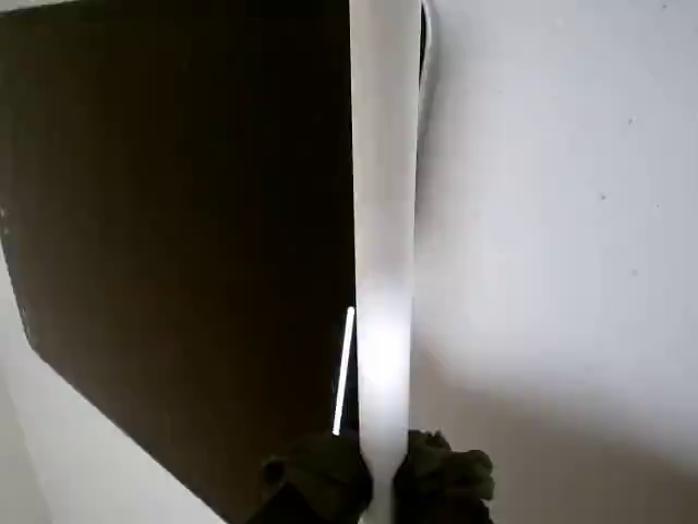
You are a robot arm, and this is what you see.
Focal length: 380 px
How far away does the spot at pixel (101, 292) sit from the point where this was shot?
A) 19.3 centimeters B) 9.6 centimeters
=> A
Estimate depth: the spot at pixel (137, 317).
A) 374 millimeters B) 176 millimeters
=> B
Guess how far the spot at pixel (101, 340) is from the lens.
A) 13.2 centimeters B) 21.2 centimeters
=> B
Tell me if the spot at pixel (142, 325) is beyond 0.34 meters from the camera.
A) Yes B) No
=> B
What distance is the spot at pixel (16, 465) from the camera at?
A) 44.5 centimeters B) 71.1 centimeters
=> A
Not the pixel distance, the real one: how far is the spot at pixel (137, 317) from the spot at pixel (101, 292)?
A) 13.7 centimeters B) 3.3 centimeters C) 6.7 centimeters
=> B
